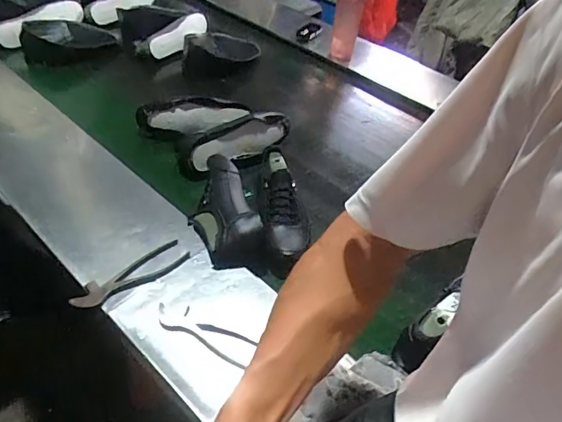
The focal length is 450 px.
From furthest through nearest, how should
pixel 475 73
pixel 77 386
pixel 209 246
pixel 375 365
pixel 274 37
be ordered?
pixel 274 37 → pixel 77 386 → pixel 209 246 → pixel 375 365 → pixel 475 73

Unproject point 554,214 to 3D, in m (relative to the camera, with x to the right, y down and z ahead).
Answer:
(0.156, 0.002, 0.259)

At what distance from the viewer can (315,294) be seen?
1.270ft

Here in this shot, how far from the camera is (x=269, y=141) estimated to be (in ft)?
3.51

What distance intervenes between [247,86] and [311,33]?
0.30 m

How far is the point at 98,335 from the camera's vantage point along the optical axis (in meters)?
1.23

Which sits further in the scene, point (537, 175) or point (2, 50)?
point (2, 50)

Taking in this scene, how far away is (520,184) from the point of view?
0.28 metres

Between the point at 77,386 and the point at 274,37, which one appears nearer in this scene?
the point at 77,386

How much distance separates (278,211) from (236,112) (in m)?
0.34

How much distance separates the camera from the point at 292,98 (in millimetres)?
1588

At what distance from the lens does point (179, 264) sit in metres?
0.79

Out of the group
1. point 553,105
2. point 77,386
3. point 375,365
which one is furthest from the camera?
point 77,386

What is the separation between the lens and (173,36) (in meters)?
1.39

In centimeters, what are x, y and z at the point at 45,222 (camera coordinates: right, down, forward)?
(-43.1, 2.2, 83.1)

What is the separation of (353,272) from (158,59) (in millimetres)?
1217

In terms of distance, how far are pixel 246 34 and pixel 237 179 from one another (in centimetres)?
79.0

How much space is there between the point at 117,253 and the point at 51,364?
0.61 meters

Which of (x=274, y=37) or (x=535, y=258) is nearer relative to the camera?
(x=535, y=258)

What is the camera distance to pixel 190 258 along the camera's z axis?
80.4 centimetres

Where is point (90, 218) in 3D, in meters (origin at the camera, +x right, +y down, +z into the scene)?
(-0.360, 0.014, 0.856)

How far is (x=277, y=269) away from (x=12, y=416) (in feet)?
2.90

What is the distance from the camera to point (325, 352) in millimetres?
387
